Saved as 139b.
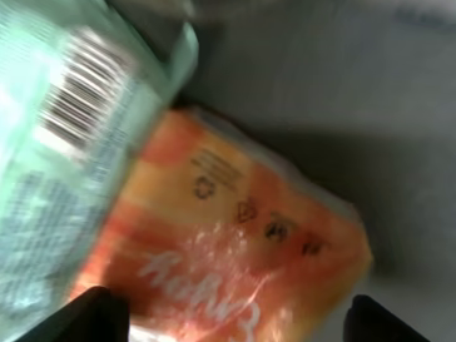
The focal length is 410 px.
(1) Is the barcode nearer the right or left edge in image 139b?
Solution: left
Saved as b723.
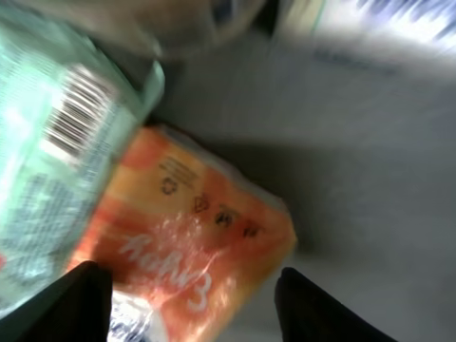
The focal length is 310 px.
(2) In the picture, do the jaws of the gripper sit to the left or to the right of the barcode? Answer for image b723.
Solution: right
